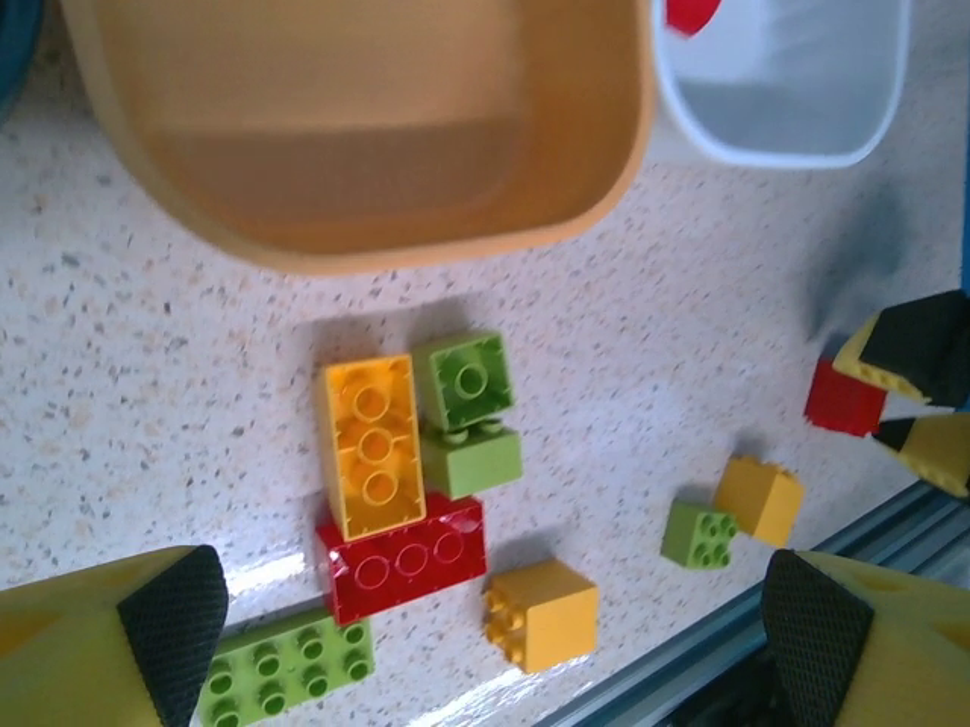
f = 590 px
(1) Sideways and up-down adjustment to point the claw at the yellow lego at pixel (540, 606)?
Solution: 0.8 in to the right / 5.2 in down.
(2) Relative to my gripper, is the orange container at pixel (328, 137) on the left or the right?
Solution: Left.
(3) How distant is the green lego at pixel (699, 533) from the gripper fingertips?
Solution: 10.1 in.
(4) The yellow brick at pixel (760, 492), left or right of the fingertips, and how much?
Solution: 5.8 in to the right.
